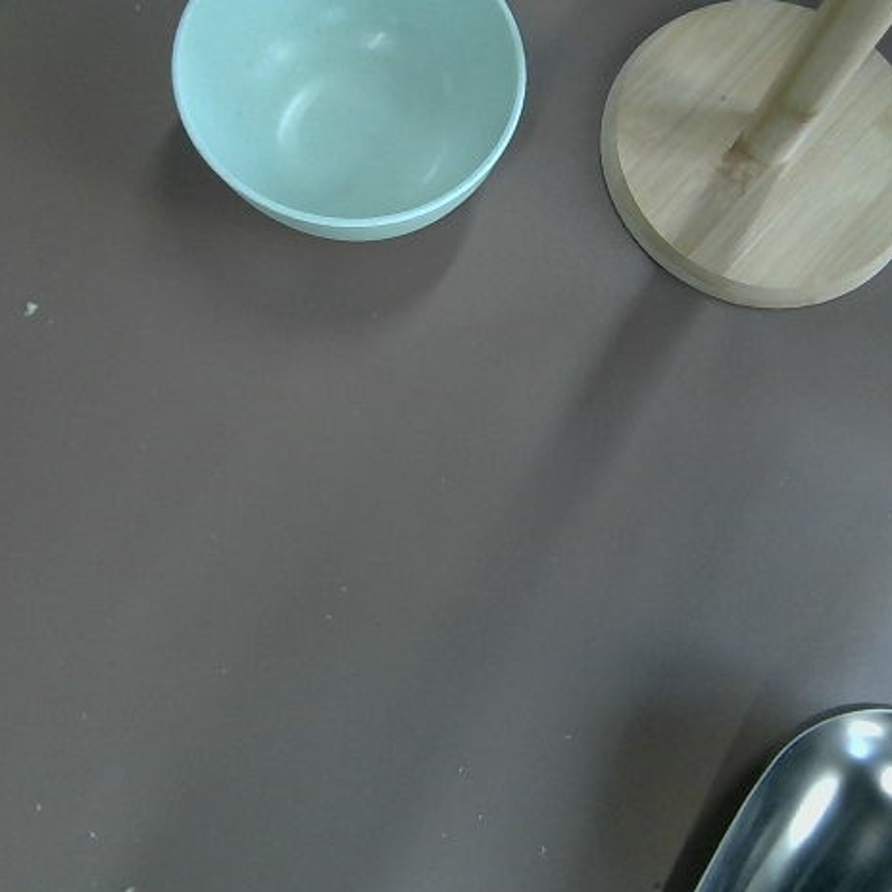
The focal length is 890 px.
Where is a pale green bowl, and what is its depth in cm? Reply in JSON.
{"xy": [352, 99], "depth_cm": 39.0}
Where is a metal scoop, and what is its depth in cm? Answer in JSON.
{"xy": [885, 800], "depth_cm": 33.3}
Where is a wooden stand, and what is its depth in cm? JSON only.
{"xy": [766, 150], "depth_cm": 38.8}
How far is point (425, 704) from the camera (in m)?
0.345
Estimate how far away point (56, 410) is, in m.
0.358
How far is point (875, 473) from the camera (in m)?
0.381
